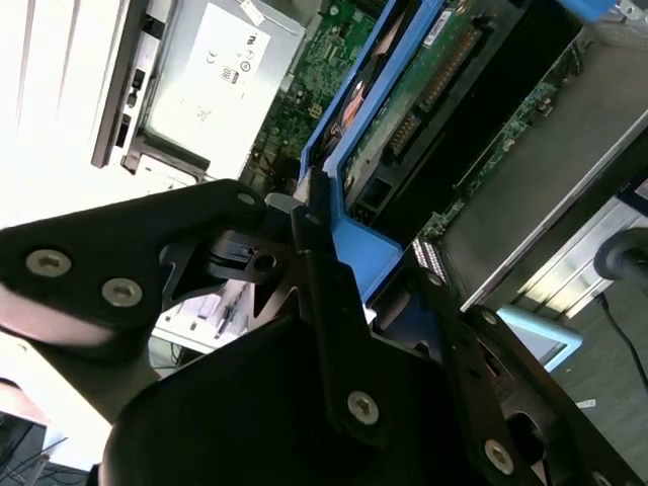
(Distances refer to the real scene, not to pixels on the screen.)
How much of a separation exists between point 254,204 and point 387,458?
2.70 inches

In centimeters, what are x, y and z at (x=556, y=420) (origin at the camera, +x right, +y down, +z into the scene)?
(5.4, 4.1, 9.1)

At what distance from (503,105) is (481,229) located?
1.057 feet

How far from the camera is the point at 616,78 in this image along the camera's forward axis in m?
0.34

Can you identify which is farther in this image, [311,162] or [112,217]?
[311,162]

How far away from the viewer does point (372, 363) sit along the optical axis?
7.4 centimetres

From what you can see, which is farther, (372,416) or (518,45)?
(518,45)

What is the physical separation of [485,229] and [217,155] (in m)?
0.27

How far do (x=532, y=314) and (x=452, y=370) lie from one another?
1.848ft

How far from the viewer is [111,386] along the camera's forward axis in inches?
2.52

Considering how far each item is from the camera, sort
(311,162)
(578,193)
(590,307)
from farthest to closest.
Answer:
1. (590,307)
2. (578,193)
3. (311,162)

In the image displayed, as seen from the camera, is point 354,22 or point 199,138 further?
point 354,22

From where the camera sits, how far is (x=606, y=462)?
0.277 ft

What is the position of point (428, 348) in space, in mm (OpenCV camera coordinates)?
(26, 27, 99)

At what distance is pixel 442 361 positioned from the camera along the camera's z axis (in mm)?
89

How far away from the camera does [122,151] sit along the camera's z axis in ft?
0.96

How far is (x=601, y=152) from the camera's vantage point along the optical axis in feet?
0.97

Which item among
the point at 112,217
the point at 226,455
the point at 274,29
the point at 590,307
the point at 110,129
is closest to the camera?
the point at 226,455

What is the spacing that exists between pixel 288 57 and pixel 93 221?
0.742 ft

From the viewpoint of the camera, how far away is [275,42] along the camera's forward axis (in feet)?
0.86

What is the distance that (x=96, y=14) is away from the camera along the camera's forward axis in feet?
0.81

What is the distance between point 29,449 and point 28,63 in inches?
93.73

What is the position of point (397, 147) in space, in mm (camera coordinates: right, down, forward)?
(23, -29, 126)
